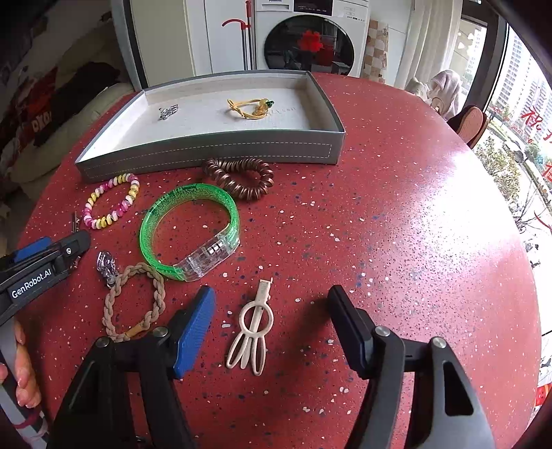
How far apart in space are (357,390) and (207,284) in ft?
0.38

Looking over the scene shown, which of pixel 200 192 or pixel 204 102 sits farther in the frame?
pixel 204 102

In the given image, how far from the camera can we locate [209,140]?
160 millimetres

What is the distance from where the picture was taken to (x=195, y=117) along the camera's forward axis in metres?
0.24

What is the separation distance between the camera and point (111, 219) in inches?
6.06

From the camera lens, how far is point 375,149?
206mm

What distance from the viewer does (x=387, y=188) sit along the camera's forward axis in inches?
6.84

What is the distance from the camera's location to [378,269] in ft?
0.44

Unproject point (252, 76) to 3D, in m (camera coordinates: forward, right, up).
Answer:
(0.272, -0.029, 0.257)

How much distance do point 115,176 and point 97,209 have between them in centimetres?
4.3

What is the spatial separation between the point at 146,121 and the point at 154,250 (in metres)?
0.24

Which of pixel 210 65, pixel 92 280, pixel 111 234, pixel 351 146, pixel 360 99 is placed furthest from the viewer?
pixel 210 65

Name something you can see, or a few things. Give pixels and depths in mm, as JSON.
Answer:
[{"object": "cream hair clip", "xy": [254, 328], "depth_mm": 113}, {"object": "red worktop", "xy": [397, 225], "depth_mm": 152}]

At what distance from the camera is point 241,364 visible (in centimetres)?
10.4

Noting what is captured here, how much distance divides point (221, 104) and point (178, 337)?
0.29m

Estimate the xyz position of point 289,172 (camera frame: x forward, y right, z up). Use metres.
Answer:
(0.181, 0.017, 0.056)

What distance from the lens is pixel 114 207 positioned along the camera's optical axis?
16.5cm

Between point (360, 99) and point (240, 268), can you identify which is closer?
point (240, 268)
